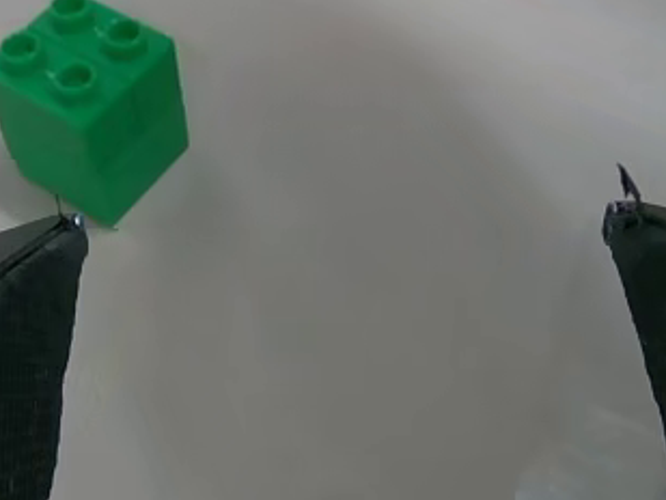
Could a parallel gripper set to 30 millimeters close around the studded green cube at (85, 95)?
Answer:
no
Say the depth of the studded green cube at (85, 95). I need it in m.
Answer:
0.178 meters
